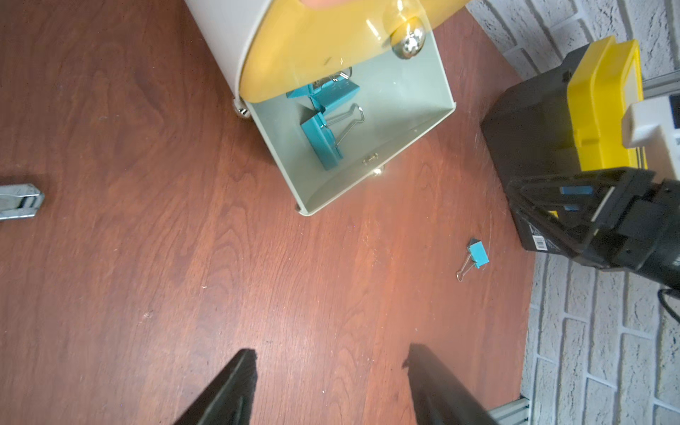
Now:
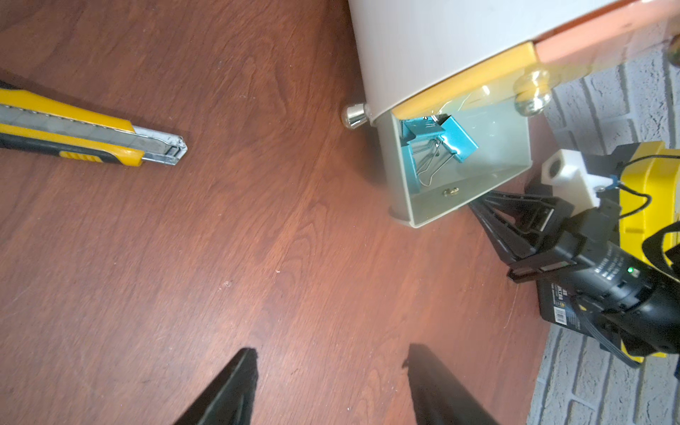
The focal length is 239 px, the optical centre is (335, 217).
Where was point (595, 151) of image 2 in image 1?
[554, 63]
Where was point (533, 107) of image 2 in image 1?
[409, 47]
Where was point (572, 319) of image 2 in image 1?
[551, 244]
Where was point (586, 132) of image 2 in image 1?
[539, 45]
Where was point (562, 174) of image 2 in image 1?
moved
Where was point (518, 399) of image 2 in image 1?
[512, 331]
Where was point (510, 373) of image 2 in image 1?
[498, 310]
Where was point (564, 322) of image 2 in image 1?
[545, 248]
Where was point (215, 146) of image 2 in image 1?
[86, 180]
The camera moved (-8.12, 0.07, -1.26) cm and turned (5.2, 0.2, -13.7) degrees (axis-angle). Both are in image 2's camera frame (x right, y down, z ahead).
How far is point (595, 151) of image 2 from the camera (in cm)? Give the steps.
Match in image 1: (554, 63)
Lens distortion: small, but non-square pixels can throw off triangulation
Estimated depth ≈ 56.2 cm
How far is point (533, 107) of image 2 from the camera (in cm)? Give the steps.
Match in image 1: (409, 47)
Lens distortion: small, but non-square pixels can throw off triangulation
Estimated depth ≈ 18.4 cm
